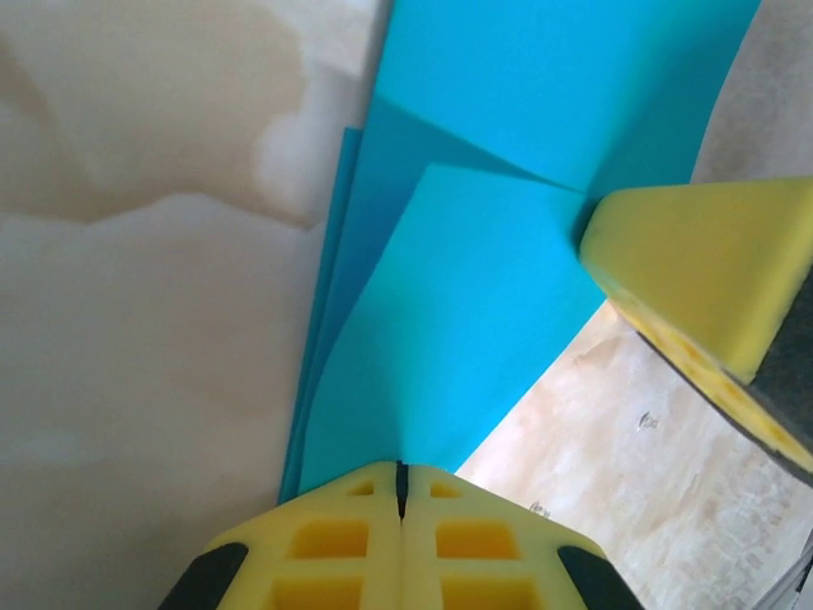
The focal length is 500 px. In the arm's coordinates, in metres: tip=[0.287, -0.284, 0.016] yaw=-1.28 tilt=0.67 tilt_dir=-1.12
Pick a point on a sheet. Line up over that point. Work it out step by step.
Sheet: pixel (445, 331)
Spot straight below the gripper: (393, 483)
Offset right in the image ≈ 0.012 m
Offset up in the image ≈ 0.029 m
Image right, in the arm's axes = (cos(yaw), sin(yaw)) = (cos(-1.28), sin(-1.28)) = (0.287, -0.958)
Image up, in the arm's axes = (-sin(yaw), cos(yaw)) = (0.958, 0.287)
Move = offset right · image right + offset up · image up = 0.012 · (0.287, -0.958) + 0.029 · (0.958, 0.287) = (0.031, -0.003) m
Goal = tip + move = (0.287, -0.284) + (0.031, -0.003) = (0.318, -0.287) m
Distance to move = √(0.031² + (-0.003)²) = 0.031 m
Lined up before the move (within 0.02 m)? 0.031 ≥ 0.02, so no
